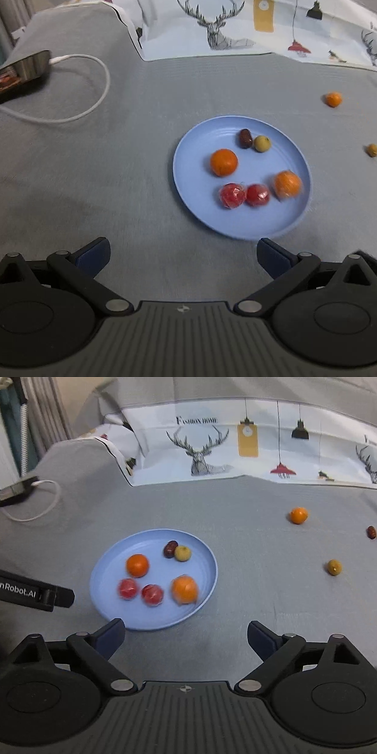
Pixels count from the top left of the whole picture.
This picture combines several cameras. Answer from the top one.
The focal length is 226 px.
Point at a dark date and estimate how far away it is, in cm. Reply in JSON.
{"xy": [245, 138], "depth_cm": 32.9}
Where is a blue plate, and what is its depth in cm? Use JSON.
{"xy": [192, 152], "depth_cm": 32.1}
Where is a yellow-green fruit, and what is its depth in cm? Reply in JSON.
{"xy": [262, 142], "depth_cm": 32.3}
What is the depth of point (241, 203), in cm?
27.9
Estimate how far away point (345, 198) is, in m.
0.298
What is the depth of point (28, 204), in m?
0.157
